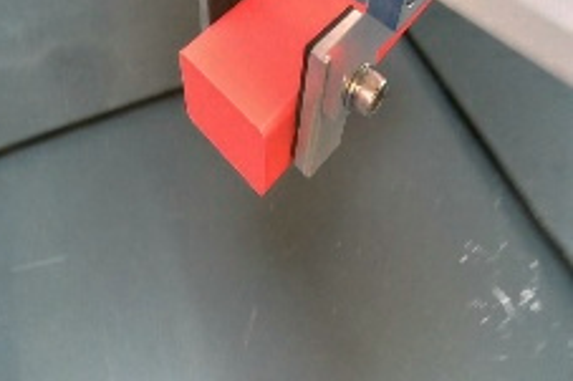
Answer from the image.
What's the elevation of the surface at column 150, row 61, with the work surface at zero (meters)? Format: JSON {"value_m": 0.021}
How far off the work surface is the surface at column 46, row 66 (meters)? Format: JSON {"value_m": 0.031}
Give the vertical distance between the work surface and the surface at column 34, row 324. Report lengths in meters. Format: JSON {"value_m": 0.000}
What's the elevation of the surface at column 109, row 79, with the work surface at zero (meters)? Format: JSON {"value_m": 0.019}
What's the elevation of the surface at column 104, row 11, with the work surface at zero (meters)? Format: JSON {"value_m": 0.044}
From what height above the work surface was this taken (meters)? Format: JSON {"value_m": 0.205}
